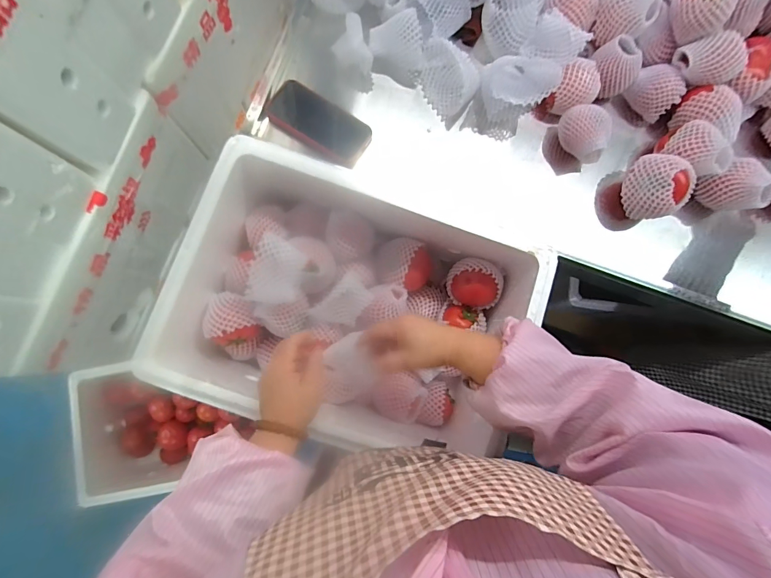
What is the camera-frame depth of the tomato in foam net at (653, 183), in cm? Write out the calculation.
Opposite edges: (621, 186), (695, 186)
Actual span across the line of sight ≈ 11.6 cm
Span in pixels = 695 - 621 = 74 px
Focal length ≈ 360 px
Distance from the camera = focal length * actual span / span in pixels = 360 * 11.6 / 74 = 56.4 cm
